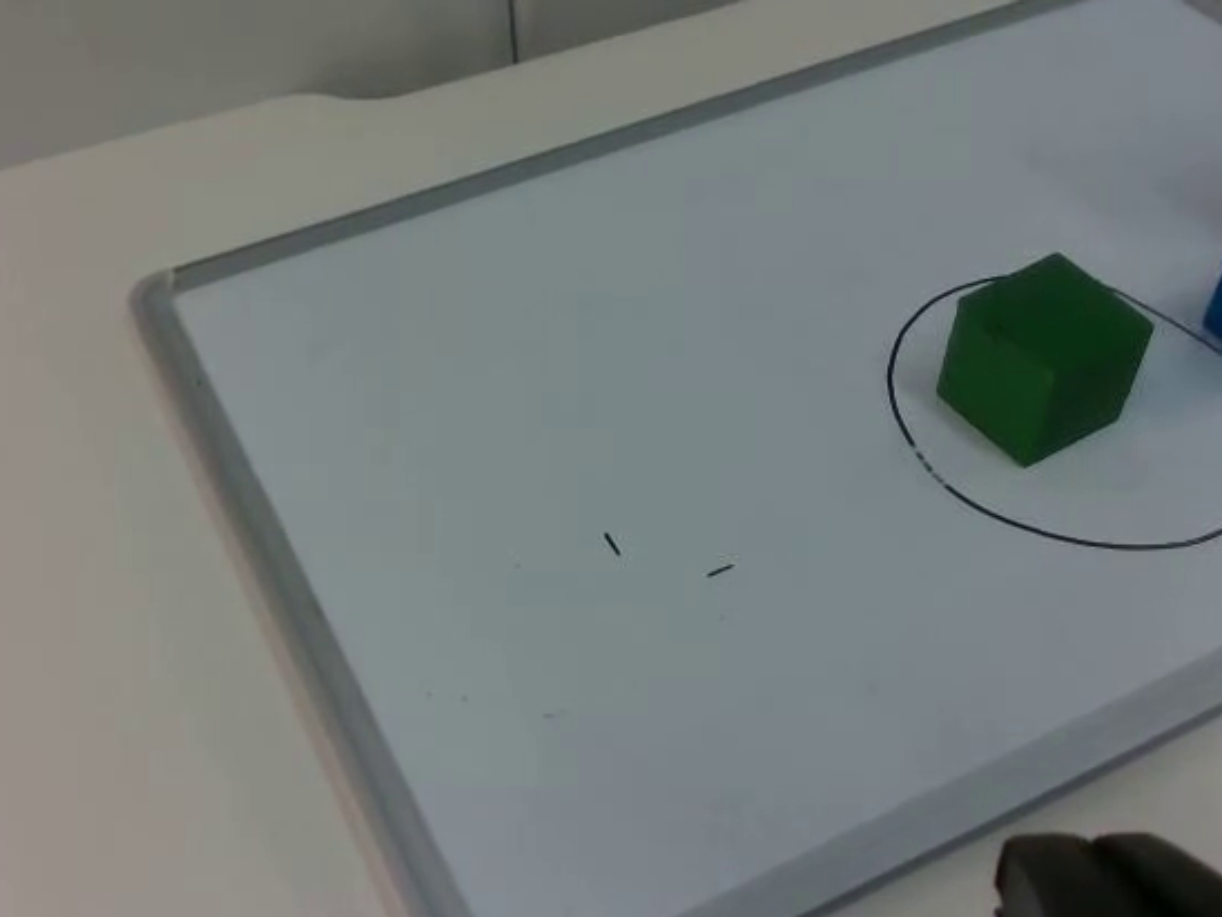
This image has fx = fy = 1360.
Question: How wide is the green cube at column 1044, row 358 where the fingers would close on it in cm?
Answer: 7.8 cm.

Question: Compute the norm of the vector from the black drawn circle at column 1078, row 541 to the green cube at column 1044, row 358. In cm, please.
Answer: 6.7 cm.

